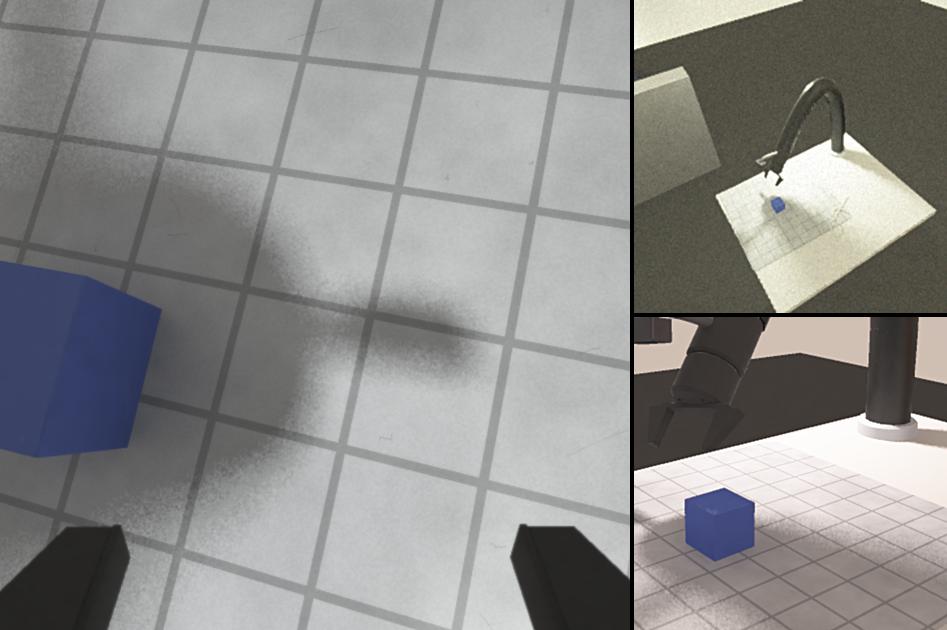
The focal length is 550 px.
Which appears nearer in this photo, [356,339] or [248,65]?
[356,339]

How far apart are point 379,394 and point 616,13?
0.141 metres

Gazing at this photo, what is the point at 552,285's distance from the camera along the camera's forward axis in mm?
162

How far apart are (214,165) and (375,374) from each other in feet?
0.291

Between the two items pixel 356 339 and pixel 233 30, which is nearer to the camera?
pixel 356 339

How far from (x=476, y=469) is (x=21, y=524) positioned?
14.2cm

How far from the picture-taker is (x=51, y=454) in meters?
0.136

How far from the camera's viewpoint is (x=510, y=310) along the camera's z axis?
0.534 feet

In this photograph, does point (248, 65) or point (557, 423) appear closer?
point (557, 423)

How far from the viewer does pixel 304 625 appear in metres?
0.156

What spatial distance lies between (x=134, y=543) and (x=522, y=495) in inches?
4.52

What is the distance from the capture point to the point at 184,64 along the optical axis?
19.6 cm

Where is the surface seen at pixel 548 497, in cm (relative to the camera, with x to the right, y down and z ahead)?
(6.4, 5.0, 15.2)

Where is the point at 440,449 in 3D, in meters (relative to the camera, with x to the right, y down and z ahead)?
(0.036, 0.038, 0.159)

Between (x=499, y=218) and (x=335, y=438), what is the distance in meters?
0.083

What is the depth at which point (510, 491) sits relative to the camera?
15.4 cm

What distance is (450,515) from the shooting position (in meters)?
0.155

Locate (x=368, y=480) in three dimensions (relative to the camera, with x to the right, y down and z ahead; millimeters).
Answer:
(16, 48, 161)

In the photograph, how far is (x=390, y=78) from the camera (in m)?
0.182

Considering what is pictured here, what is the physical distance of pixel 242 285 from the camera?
0.177 metres

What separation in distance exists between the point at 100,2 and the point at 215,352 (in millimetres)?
141
